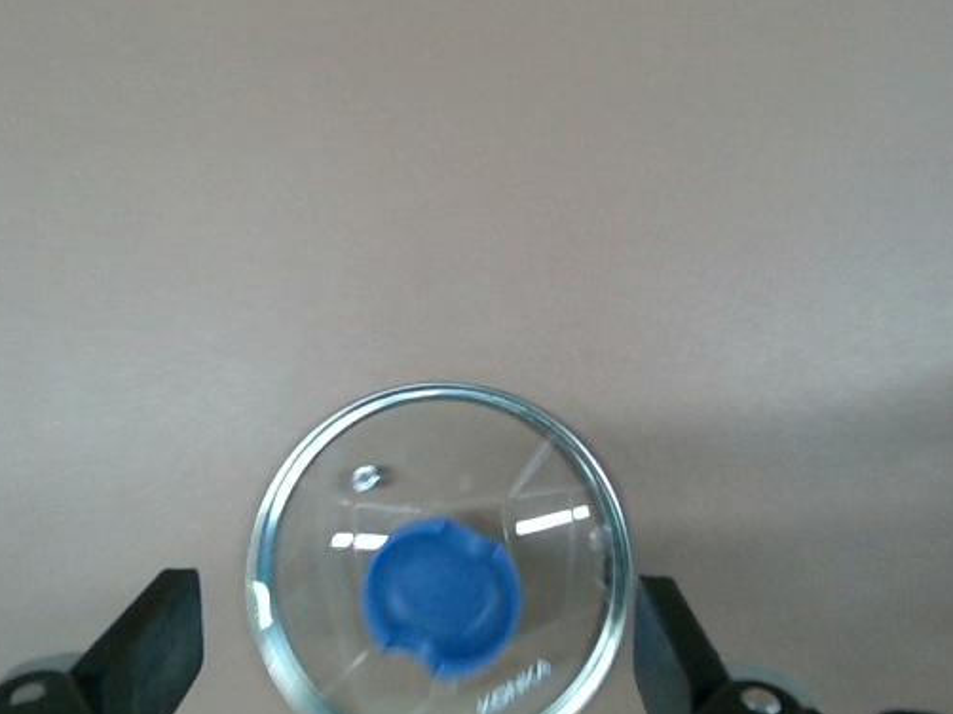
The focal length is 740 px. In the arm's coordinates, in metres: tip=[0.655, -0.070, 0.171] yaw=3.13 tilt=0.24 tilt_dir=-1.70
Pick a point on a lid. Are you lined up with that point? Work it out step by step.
Lid: pixel (441, 572)
Spot straight below the gripper: (431, 546)
Gap right in the image ≈ 0.004 m
Gap up in the image ≈ -0.010 m
Image right, in the arm's axes = (cos(yaw), sin(yaw)) = (cos(3.13), sin(3.13)) = (-1.000, 0.012)
Image up, in the arm's axes = (-sin(yaw), cos(yaw)) = (-0.012, -1.000)
Move = gap right · image right + gap up · image up = 0.004 · (-1.000, 0.012) + (-0.010) · (-0.012, -1.000) = (-0.004, 0.010) m
Target = tip + move = (0.655, -0.070) + (-0.004, 0.010) = (0.651, -0.060) m
Distance to move = √((-0.004)² + 0.010²) = 0.011 m
Lined up (within 0.02 m)? 0.011 < 0.02, so yes
